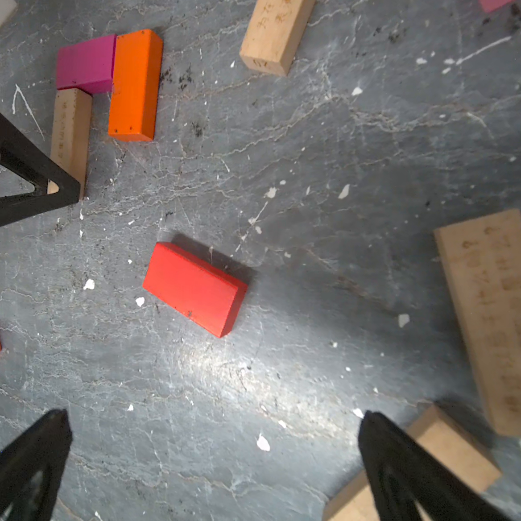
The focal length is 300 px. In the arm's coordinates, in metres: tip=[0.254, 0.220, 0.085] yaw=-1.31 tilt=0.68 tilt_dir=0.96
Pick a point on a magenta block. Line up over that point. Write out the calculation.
Magenta block: pixel (84, 60)
Going straight down, the gripper lands at: (286, 359)
Gap right in the image ≈ -0.137 m
Gap up in the image ≈ 0.181 m
Image right, in the arm's axes = (cos(yaw), sin(yaw)) = (cos(-1.31), sin(-1.31)) = (0.258, -0.966)
Image up, in the arm's axes = (-sin(yaw), cos(yaw)) = (0.966, 0.258)
Move = gap right × image right + gap up × image up = -0.137 × (0.258, -0.966) + 0.181 × (0.966, 0.258) = (0.140, 0.179) m
New position = tip + move = (0.254, 0.220) + (0.140, 0.179) = (0.394, 0.399) m
Length of the move = √(0.140² + 0.179²) = 0.227 m
Lined up before moving (within 0.02 m)? 0.227 ≥ 0.02, so no
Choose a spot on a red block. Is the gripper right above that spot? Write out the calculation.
Red block: pixel (195, 287)
Going straight down, the gripper lands at: (286, 359)
Gap right in the image ≈ -0.048 m
Gap up in the image ≈ 0.036 m
Image right, in the arm's axes = (cos(yaw), sin(yaw)) = (cos(-1.31), sin(-1.31)) = (0.258, -0.966)
Image up, in the arm's axes = (-sin(yaw), cos(yaw)) = (0.966, 0.258)
Move = gap right × image right + gap up × image up = -0.048 × (0.258, -0.966) + 0.036 × (0.966, 0.258) = (0.022, 0.056) m
New position = tip + move = (0.254, 0.220) + (0.022, 0.056) = (0.276, 0.276) m
Length of the move = √(0.022² + 0.056²) = 0.060 m
Lined up (within 0.02 m)? 0.060 ≥ 0.02, so no
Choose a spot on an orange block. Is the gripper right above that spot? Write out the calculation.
Orange block: pixel (132, 101)
Going straight down, the gripper lands at: (286, 359)
Gap right in the image ≈ -0.093 m
Gap up in the image ≈ 0.145 m
Image right, in the arm's axes = (cos(yaw), sin(yaw)) = (cos(-1.31), sin(-1.31)) = (0.258, -0.966)
Image up, in the arm's axes = (-sin(yaw), cos(yaw)) = (0.966, 0.258)
Move = gap right × image right + gap up × image up = -0.093 × (0.258, -0.966) + 0.145 × (0.966, 0.258) = (0.116, 0.127) m
New position = tip + move = (0.254, 0.220) + (0.116, 0.127) = (0.370, 0.347) m
Length of the move = √(0.116² + 0.127²) = 0.172 m
Lined up (within 0.02 m)? 0.172 ≥ 0.02, so no
